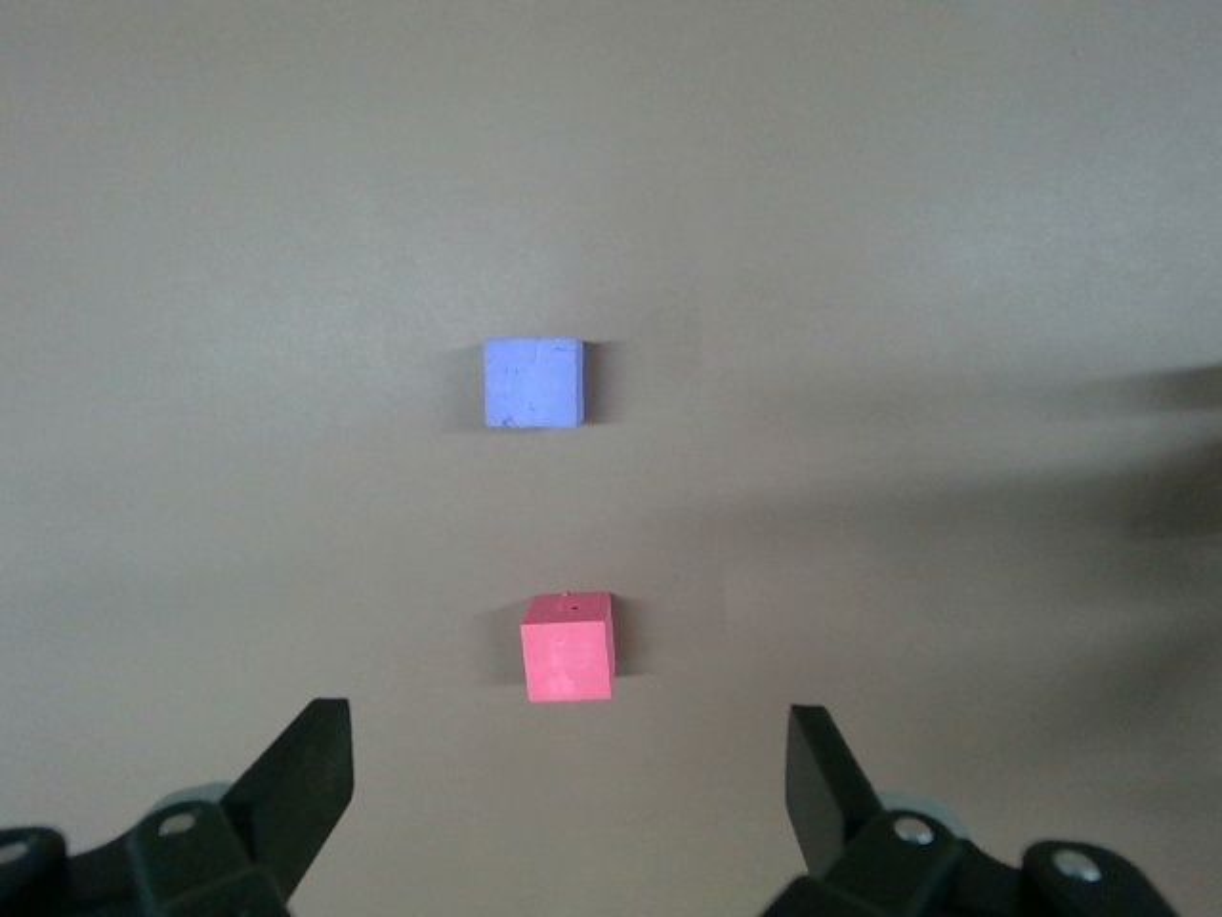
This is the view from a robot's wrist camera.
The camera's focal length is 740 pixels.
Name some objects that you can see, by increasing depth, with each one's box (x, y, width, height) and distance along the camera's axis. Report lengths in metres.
- blue cube: [483, 338, 101, 90], 0.490 m
- pink cube: [521, 592, 94, 111], 0.519 m

